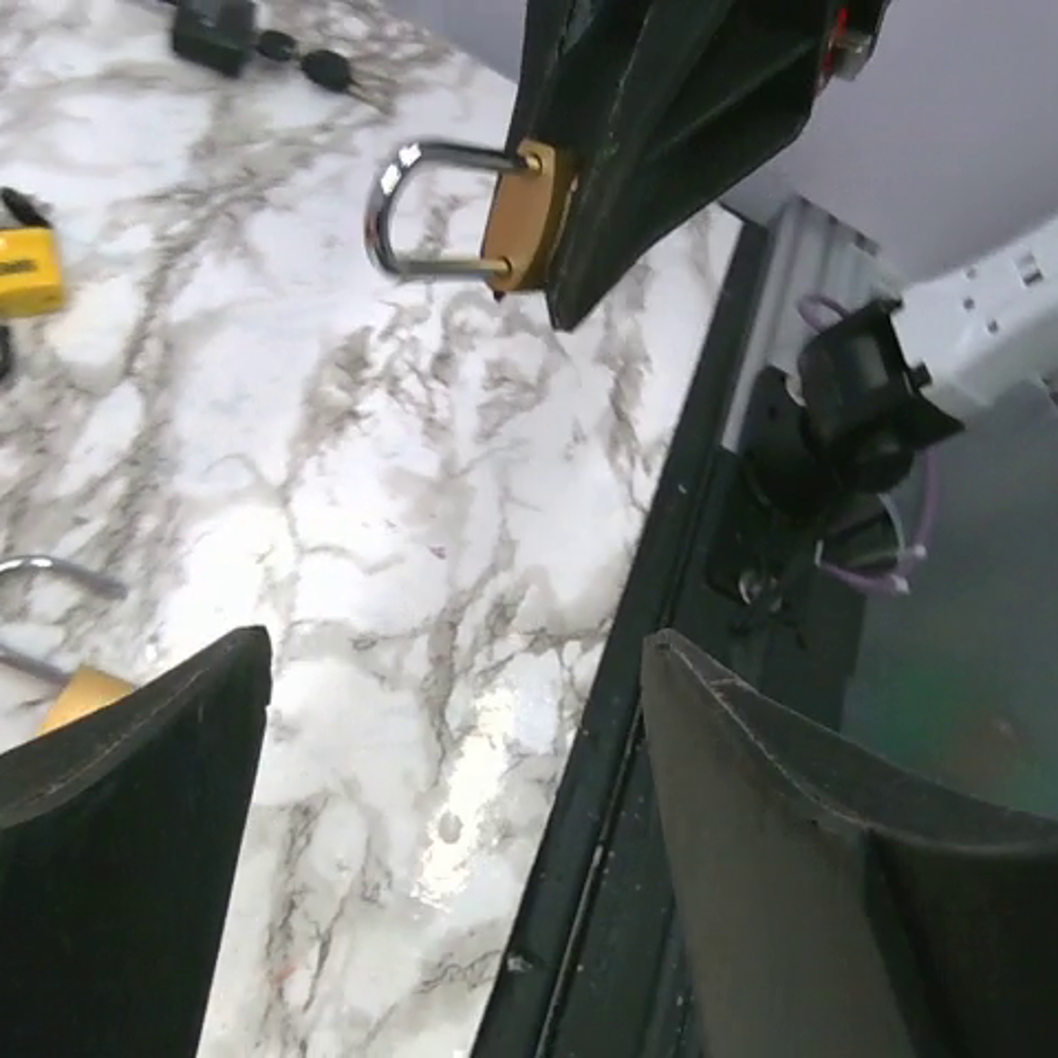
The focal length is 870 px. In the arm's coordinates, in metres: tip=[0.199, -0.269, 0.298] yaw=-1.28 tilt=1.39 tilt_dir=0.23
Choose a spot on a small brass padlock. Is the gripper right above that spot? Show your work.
Small brass padlock: pixel (91, 688)
Where the gripper would land: (273, 872)
Offset right in the image ≈ -0.089 m
Offset up in the image ≈ 0.069 m
Image right, in the arm's axes = (cos(yaw), sin(yaw)) = (cos(-1.28), sin(-1.28)) = (0.287, -0.958)
Image up, in the arm's axes = (-sin(yaw), cos(yaw)) = (0.958, 0.287)
Move = offset right · image right + offset up · image up = -0.089 · (0.287, -0.958) + 0.069 · (0.958, 0.287) = (0.041, 0.105) m
Goal = tip + move = (0.199, -0.269) + (0.041, 0.105) = (0.240, -0.164) m
Distance to move = √(0.041² + 0.105²) = 0.113 m
Lined up (within 0.02 m)? 0.113 ≥ 0.02, so no
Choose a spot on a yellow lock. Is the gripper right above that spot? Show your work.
Yellow lock: pixel (12, 270)
Where the gripper would land: (273, 872)
Offset right in the image ≈ -0.169 m
Offset up in the image ≈ 0.276 m
Image right, in the arm's axes = (cos(yaw), sin(yaw)) = (cos(-1.28), sin(-1.28)) = (0.287, -0.958)
Image up, in the arm's axes = (-sin(yaw), cos(yaw)) = (0.958, 0.287)
Move = offset right · image right + offset up · image up = -0.169 · (0.287, -0.958) + 0.276 · (0.958, 0.287) = (0.216, 0.241) m
Goal = tip + move = (0.199, -0.269) + (0.216, 0.241) = (0.415, -0.028) m
Distance to move = √(0.216² + 0.241²) = 0.324 m
Lined up (within 0.02 m)? 0.324 ≥ 0.02, so no
